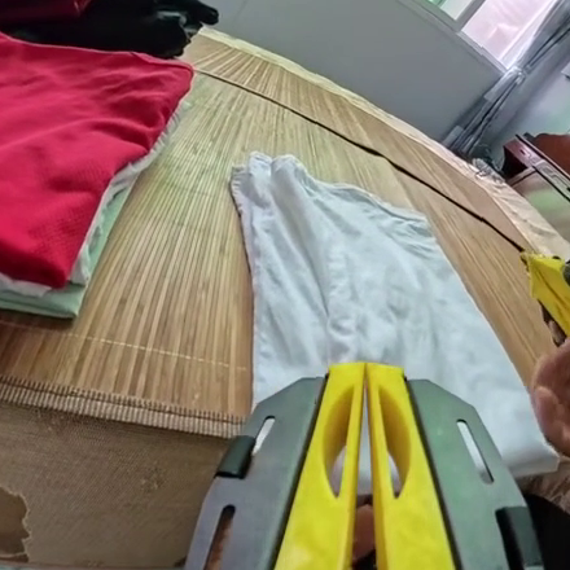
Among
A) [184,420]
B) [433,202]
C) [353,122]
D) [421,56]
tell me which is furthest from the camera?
[421,56]

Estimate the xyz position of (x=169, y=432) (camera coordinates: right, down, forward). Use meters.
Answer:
(-0.081, 0.094, 0.229)

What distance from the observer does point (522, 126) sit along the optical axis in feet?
8.836

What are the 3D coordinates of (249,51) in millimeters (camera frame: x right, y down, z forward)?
(-197, -1039, 1499)

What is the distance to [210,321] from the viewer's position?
0.308 metres

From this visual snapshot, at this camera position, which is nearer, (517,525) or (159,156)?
(517,525)

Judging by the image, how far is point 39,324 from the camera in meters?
0.245

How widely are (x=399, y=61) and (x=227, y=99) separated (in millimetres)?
2406

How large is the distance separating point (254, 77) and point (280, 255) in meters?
0.958

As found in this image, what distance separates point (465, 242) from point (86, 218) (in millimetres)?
761

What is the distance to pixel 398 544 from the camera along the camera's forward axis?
0.056 metres

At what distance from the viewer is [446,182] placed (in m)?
1.159

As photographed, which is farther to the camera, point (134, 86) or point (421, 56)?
point (421, 56)

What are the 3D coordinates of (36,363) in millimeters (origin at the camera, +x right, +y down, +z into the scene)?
(-174, 43, 223)

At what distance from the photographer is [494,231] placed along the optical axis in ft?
3.391

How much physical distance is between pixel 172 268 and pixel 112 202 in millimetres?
86

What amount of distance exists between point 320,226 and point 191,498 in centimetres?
31.3

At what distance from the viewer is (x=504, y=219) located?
1239mm

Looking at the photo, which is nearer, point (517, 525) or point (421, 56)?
point (517, 525)

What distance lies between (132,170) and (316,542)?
395 millimetres

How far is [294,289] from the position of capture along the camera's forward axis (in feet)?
1.138

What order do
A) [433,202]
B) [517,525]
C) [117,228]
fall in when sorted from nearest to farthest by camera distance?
[517,525]
[117,228]
[433,202]

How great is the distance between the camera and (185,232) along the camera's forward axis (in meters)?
0.390
